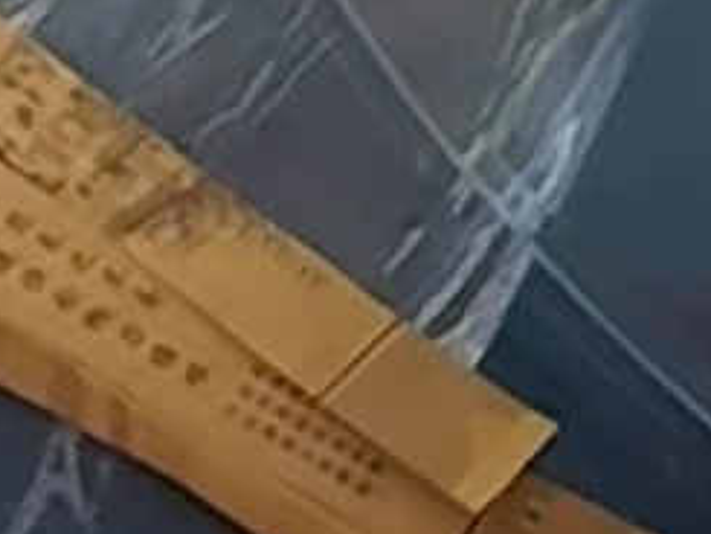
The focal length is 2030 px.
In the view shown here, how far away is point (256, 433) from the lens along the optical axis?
1.459 ft

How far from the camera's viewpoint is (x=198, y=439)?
17.50 inches

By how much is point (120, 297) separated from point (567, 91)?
0.382 ft

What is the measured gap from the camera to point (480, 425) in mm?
443

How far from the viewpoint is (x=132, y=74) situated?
496 millimetres

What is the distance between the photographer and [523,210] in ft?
1.552

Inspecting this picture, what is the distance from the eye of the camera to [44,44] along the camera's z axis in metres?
0.492

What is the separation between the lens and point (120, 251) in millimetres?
462

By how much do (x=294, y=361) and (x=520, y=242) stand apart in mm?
61

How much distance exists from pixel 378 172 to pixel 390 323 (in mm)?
42

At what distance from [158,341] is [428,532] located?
0.243ft

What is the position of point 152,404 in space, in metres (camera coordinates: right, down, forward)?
(-0.045, 0.031, 0.447)

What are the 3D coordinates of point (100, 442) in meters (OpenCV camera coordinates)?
(-0.057, 0.039, 0.451)

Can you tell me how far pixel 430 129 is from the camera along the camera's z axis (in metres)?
0.484

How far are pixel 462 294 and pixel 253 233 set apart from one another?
0.050 metres

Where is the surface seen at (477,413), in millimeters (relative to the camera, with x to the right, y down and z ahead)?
(27, 32, 445)

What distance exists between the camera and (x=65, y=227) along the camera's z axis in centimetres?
46.4

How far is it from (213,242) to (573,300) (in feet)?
0.274
